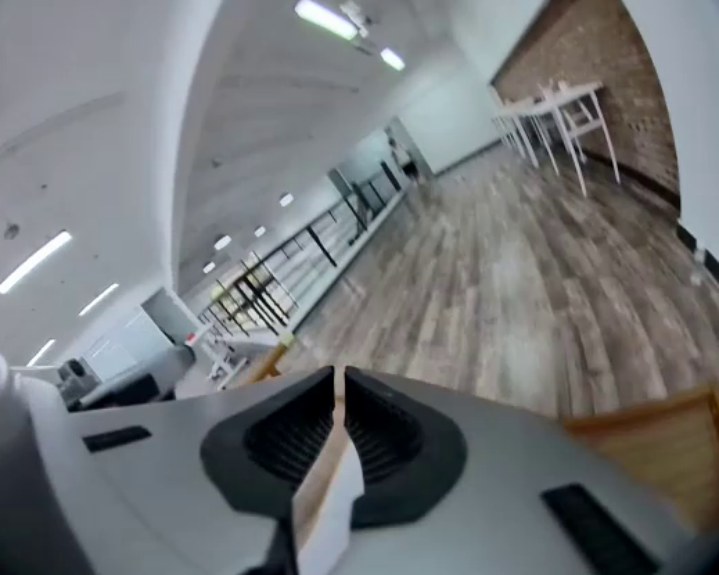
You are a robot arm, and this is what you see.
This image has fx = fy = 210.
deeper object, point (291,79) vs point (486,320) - point (291,79)
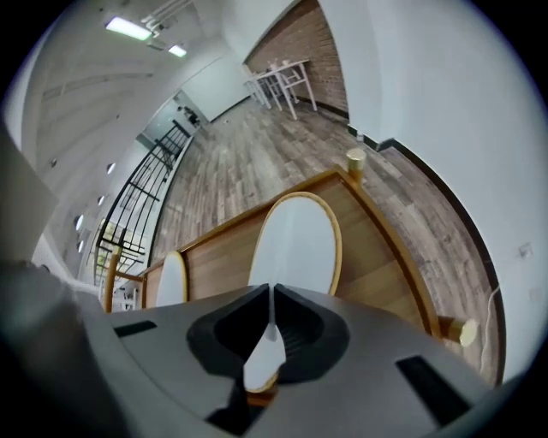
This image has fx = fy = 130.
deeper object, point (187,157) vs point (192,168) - point (187,157)
